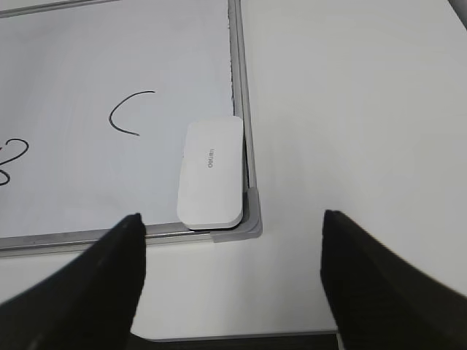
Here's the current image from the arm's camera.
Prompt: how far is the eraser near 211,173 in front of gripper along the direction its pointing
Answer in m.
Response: approximately 0.199 metres

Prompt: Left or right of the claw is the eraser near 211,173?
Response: left

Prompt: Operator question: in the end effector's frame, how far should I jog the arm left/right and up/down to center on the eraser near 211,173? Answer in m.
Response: left: 0.015 metres, down: 0.074 metres

